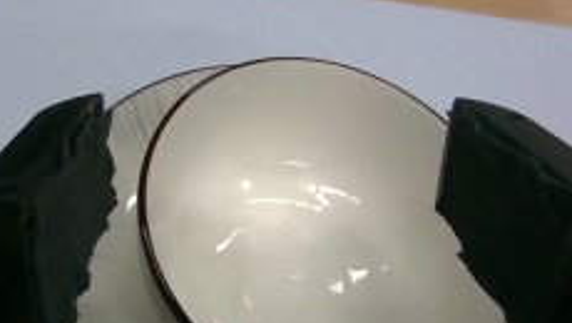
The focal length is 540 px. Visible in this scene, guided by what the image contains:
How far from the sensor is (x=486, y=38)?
0.365 metres

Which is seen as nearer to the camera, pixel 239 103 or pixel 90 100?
pixel 90 100

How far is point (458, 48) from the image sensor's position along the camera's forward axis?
0.350m

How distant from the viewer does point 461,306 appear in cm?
18.5

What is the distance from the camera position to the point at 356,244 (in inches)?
8.93

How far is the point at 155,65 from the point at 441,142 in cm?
14.4

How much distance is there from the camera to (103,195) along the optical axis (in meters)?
0.095

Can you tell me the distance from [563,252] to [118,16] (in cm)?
25.2

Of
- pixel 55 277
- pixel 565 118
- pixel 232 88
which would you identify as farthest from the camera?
pixel 565 118

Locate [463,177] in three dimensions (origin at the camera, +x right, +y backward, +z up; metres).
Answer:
(0.031, -0.099, -0.003)

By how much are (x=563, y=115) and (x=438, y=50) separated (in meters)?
0.082

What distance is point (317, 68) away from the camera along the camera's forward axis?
19.0 cm

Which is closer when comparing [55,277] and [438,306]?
[55,277]

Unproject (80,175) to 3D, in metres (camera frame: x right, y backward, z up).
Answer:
(-0.032, -0.082, -0.002)

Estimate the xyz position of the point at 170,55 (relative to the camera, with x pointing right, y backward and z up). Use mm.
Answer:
(-60, -270, 54)

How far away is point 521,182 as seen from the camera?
8.4 cm

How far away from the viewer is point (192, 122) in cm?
17.1

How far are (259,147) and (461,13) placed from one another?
23.6 centimetres

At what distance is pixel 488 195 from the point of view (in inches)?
3.64

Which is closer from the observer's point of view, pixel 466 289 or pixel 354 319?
pixel 466 289

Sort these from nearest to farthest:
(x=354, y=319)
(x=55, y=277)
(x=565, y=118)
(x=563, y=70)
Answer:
(x=55, y=277) < (x=354, y=319) < (x=565, y=118) < (x=563, y=70)

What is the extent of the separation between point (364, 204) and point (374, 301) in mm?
37

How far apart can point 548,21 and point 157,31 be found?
1.074 feet
